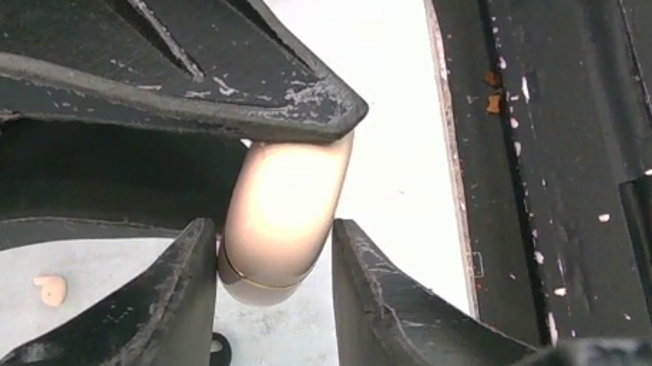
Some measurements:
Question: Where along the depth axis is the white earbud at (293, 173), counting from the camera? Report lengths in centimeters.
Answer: The depth is 12.9 centimeters.

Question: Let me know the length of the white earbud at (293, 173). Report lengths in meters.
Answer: close to 0.038 meters

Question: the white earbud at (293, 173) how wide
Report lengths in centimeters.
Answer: 2.2 centimeters, roughly.

